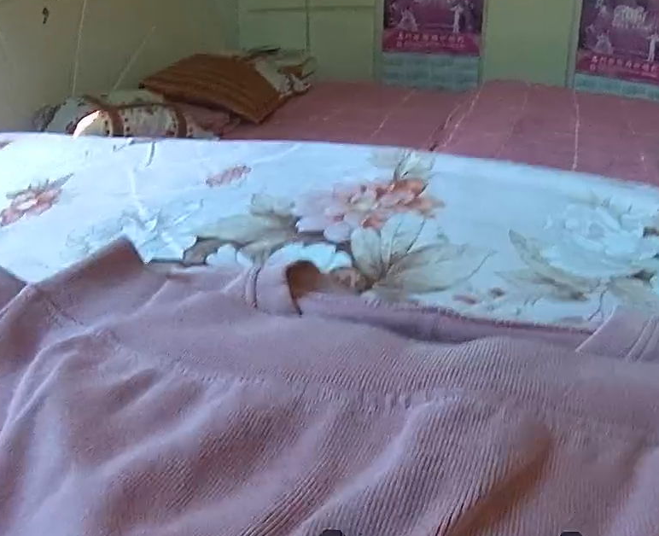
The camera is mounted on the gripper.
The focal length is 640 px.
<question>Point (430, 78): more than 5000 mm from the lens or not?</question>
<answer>No.</answer>
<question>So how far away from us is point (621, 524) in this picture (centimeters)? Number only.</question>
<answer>17.2</answer>
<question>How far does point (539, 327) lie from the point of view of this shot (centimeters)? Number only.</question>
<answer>27.4</answer>
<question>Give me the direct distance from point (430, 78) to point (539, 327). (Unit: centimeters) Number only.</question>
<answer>237.8</answer>
